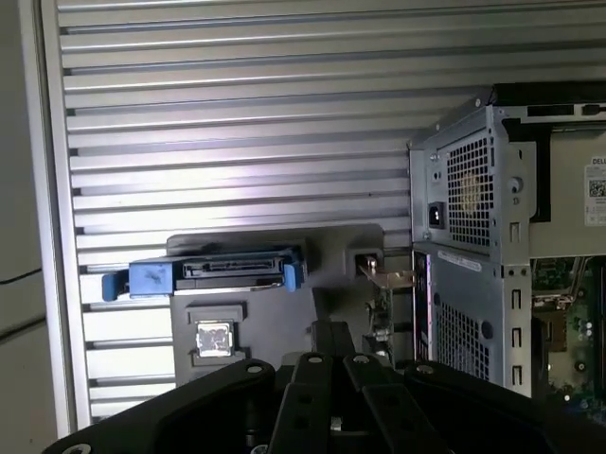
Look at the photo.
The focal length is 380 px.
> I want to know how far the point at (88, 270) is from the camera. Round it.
0.38m
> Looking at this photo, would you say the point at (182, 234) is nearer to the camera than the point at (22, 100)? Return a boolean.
True
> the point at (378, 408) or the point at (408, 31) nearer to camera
The point at (378, 408)
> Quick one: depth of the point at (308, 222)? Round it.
0.38m
